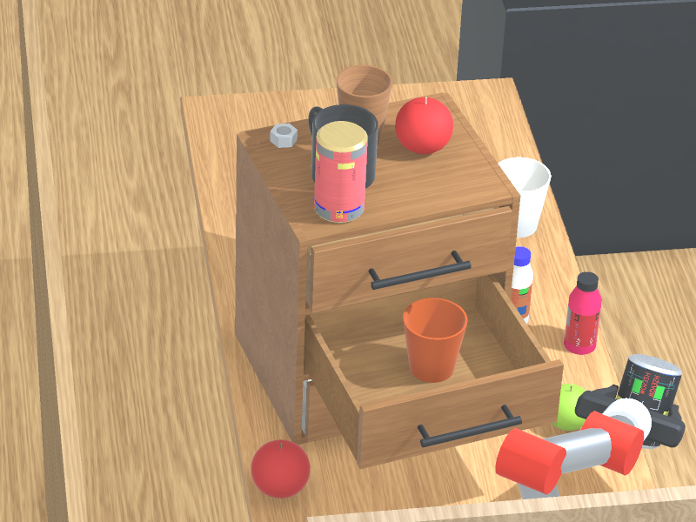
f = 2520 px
In camera coordinates, point [297, 158] has a depth of 3.4 m.
The image puts the cup near [433, 337] at a depth of 3.4 m.
When point [20, 336] and the can near [340, 171] are compared by distance to the camera, the closer is the can near [340, 171].
The direct distance between point [230, 342] and the can near [340, 171] works out to 0.5 m.
The estimated depth of point [230, 342] from the camera is 3.6 m.
